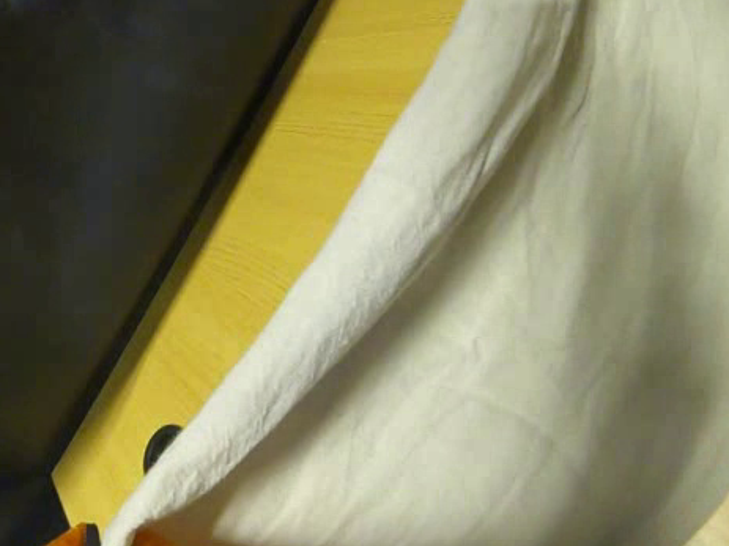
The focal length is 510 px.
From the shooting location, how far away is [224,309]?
0.375 metres

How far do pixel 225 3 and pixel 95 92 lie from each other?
158 mm

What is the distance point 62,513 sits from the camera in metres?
0.377

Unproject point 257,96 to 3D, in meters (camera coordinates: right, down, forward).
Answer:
(-0.084, -0.185, 0.439)

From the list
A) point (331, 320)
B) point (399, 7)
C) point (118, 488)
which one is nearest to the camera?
point (331, 320)

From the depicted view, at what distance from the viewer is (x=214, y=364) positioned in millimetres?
352

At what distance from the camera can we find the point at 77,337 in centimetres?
35.4

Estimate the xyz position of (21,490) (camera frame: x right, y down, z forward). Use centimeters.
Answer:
(-29.1, 23.2, 33.9)

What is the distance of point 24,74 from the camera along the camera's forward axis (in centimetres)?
25.6

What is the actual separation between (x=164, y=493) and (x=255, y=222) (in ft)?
1.032

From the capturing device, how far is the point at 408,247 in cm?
13.2

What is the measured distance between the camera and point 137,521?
102mm

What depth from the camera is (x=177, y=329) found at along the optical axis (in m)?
0.394

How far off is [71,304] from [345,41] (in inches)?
14.22

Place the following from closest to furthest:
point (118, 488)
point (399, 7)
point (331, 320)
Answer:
point (331, 320), point (118, 488), point (399, 7)

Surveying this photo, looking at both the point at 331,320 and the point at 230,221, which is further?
the point at 230,221

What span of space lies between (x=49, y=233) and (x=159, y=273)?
11.8cm

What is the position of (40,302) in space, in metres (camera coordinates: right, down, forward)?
(-0.235, 0.024, 0.313)

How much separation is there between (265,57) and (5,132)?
256 mm

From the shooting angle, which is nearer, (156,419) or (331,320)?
(331,320)

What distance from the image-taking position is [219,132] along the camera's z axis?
41.0 centimetres

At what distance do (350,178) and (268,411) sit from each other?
26.8 cm
